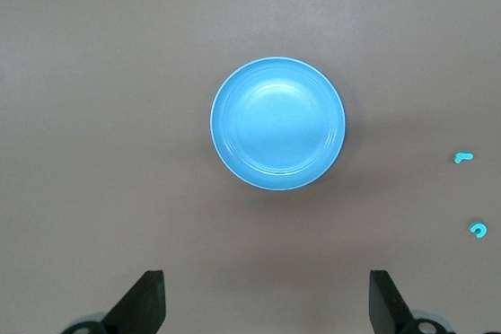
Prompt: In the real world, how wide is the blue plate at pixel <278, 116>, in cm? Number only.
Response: 19.4

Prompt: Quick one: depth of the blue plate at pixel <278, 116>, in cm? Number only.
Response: 52.1

